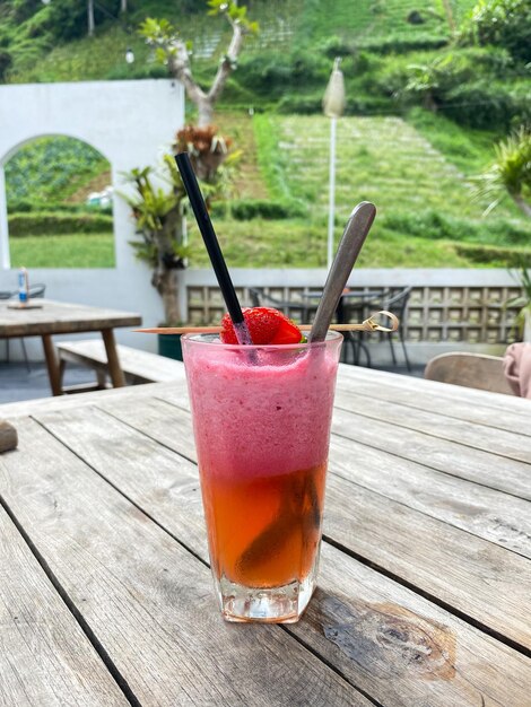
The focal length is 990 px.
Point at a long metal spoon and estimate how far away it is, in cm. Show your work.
Position in the image: (342, 267)
Edges: (313, 340), (368, 201)
Span in pixels = √((368 - 313)² + (340 - 201)²) = 149 px
Actual span ≈ 7.7 cm
Distance = focal length × actual span / span in pixels = 990 × 7.7 / 149 = 51.2 cm
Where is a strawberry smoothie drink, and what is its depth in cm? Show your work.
Position in the image: (262, 468)
Edges: (253, 339), (267, 619)
Span in pixels = √((267 - 253)² + (619 - 339)²) = 280 px
Actual span ≈ 15.2 cm
Distance = focal length × actual span / span in pixels = 990 × 15.2 / 280 = 53.7 cm
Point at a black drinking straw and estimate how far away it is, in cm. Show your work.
Position in the image: (214, 247)
Edges: (180, 153), (245, 342)
Span in pixels = √((245 - 180)² + (342 - 153)²) = 200 px
Actual span ≈ 10.7 cm
Distance = focal length × actual span / span in pixels = 990 × 10.7 / 200 = 53.0 cm
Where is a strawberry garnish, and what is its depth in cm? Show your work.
Position in the image: (262, 326)
Edges: (222, 324), (299, 330)
Span in pixels = √((299 - 222)² + (330 - 324)²) = 77 px
Actual span ≈ 4.3 cm
Distance = focal length × actual span / span in pixels = 990 × 4.3 / 77 = 55.3 cm
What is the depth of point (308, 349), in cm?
52.5
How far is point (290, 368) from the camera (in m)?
0.525
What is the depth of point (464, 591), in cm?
56.2
